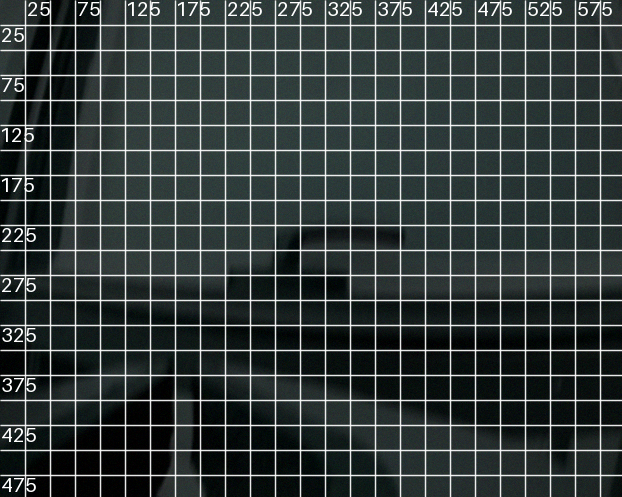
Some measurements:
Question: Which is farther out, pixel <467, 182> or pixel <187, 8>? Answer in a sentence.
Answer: Between pixel <467, 182> and pixel <187, 8>, the object deeper in the scene is pixel <187, 8>.

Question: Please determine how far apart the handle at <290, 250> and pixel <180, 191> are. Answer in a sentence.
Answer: Measured point to point, the handle at <290, 250> and pixel <180, 191> are 7.2 in apart.

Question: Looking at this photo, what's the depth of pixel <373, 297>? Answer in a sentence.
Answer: Looking through the camera, pixel <373, 297> is about 12.0 in away.

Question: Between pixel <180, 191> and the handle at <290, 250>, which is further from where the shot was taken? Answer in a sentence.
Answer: As for the handle at <290, 250> and pixel <180, 191>, the farther away is pixel <180, 191>.

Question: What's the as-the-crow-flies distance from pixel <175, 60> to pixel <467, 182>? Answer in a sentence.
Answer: The real-world distance between pixel <175, 60> and pixel <467, 182> is approximately 17.0 in.

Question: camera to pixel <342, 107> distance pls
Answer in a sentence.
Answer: Seen from the camera, pixel <342, 107> lies at a depth of 15.7 in.

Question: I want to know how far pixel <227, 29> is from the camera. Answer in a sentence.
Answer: From where the picture was taken, pixel <227, 29> is about 17.9 in away.

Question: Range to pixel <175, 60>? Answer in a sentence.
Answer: The distance from the camera to pixel <175, 60> is 18.5 in.

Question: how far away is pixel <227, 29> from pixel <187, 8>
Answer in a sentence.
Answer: As the crow flies, pixel <187, 8> to pixel <227, 29> is 4.4 in.

